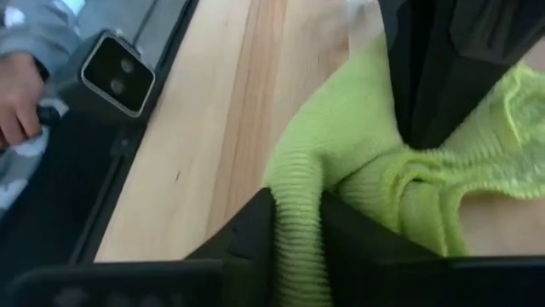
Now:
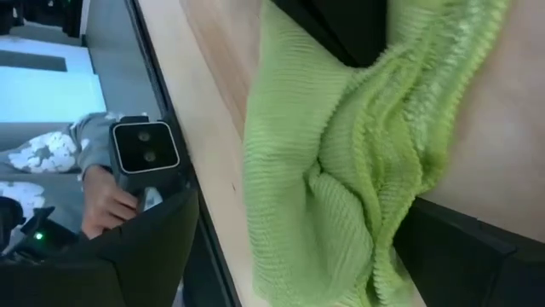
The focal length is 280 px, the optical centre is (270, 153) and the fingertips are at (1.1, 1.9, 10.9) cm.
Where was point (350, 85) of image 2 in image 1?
[393, 150]
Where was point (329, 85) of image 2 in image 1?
[382, 138]
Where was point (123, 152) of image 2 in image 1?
[94, 60]
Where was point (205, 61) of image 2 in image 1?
[239, 57]
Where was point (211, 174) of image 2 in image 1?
[159, 150]
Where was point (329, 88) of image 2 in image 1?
[381, 140]
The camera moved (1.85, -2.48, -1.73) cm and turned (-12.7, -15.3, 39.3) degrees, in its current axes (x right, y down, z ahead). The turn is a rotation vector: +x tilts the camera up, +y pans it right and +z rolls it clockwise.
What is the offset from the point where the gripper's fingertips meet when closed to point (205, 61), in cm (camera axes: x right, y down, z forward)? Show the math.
In image 1: (239, 57)
Lens distortion: small
Corrected for the turn = (239, 57) rotated by (12.7, 15.3, -39.3) degrees = (230, 10)
Disparity in y = 10 − 61 = -51 px
Pixels from centre = 10 − 153 = -143 px
Depth = (focal length × move down − pixels from centre × move ahead) / disparity = (280 × (-2.48) − (-143) × (-1.73)) / (-51) = (-694.4 − 247.39) / (-51) = -941.79 / (-51) = 18.5 cm
Right of the camera = (x − centre x) × depth / focal length = (205 − 270) × 18.5 / 280 = -4.3 cm
Down from the camera = (y − centre y) × depth / focal length = (61 − 153) × 18.5 / 280 = -6.1 cm
From the fingertips = (right, down, depth) − fingertips = (-4.3, -6.1, 18.5) − (1.1, 1.9, 10.9) = (-5.4, -8.0, 7.6) cm
Between the fingers? no
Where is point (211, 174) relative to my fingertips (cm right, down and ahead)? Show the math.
In image 1: (159, 150)
Lens distortion: small
Corrected for the turn = (159, 150) rotated by (12.7, 15.3, -39.3) degrees = (235, 137)
Disparity in y = 137 − 174 = -37 px
Pixels from centre = 137 − 153 = -16 px
Depth = (focal length × move down − pixels from centre × move ahead) / disparity = (280 × (-2.48) − (-16) × (-1.73)) / (-37) = (-694.4 − 27.68) / (-37) = -722.08 / (-37) = 19.5 cm
Right of the camera = (x − centre x) × depth / focal length = (211 − 270) × 19.5 / 280 = -4.1 cm
Down from the camera = (y − centre y) × depth / focal length = (174 − 153) × 19.5 / 280 = 1.5 cm
From the fingertips = (right, down, depth) − fingertips = (-4.1, 1.5, 19.5) − (1.1, 1.9, 10.9) = (-5.2, -0.4, 8.6) cm
Between the fingers? no
